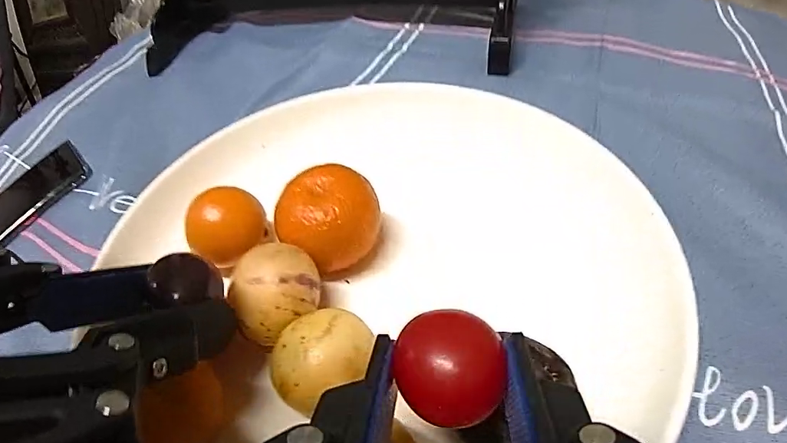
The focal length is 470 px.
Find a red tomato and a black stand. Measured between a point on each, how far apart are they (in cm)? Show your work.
Red tomato: at (448, 363), depth ≈ 10.3 cm
Black stand: at (192, 2), depth ≈ 39.9 cm
Offset across the image ≈ 38.1 cm
Depth offset = 39.9 - 10.3 = 29.6 cm
Straight-line distance = √(offset across the image² + depth offset²) = √(38.1² + 29.6²) = 48.2 cm
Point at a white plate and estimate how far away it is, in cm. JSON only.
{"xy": [512, 221], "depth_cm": 21.6}
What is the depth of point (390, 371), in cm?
10.5
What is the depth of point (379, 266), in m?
0.205
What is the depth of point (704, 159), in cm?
24.7
